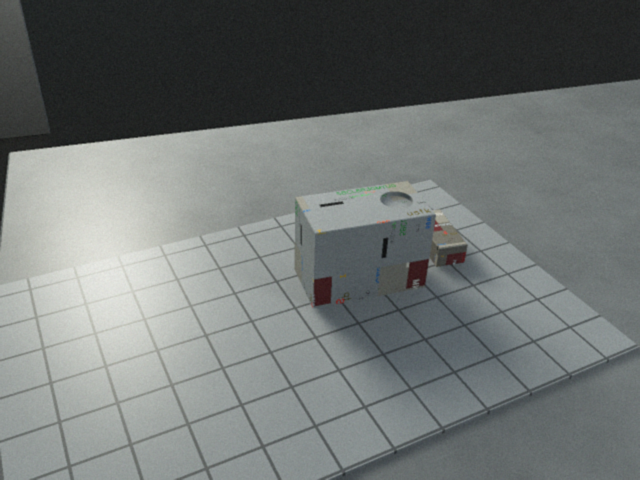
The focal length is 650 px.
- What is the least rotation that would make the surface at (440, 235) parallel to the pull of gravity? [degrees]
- 90 deg
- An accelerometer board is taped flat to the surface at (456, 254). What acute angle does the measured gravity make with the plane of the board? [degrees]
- 0 deg
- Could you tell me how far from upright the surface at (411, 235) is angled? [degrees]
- 0 deg
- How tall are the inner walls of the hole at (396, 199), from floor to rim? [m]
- 0.004 m
